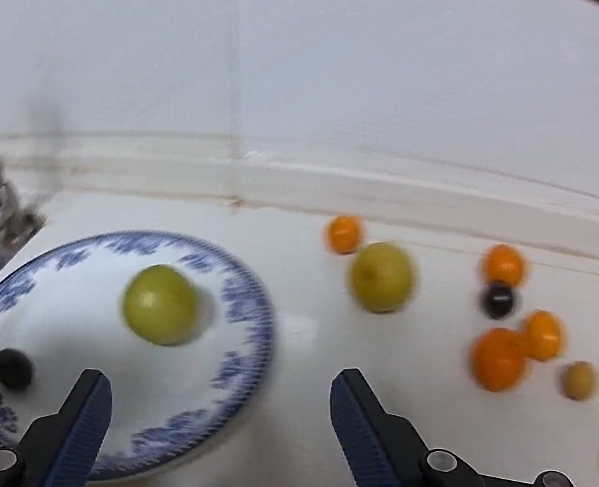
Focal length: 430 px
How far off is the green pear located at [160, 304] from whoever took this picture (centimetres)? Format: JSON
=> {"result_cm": 24.0}
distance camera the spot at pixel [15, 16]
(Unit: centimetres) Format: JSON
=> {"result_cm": 32.3}
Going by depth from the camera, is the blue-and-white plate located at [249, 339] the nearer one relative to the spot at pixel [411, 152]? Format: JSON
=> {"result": true}
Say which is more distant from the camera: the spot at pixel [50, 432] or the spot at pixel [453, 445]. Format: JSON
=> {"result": "spot at pixel [453, 445]"}
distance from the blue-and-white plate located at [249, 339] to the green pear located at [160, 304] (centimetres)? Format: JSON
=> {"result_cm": 5.9}
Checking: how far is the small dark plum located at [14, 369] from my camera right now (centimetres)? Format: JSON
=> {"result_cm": 20.4}
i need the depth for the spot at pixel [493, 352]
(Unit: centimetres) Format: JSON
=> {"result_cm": 24.2}
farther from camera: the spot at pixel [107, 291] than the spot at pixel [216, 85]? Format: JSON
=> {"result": false}
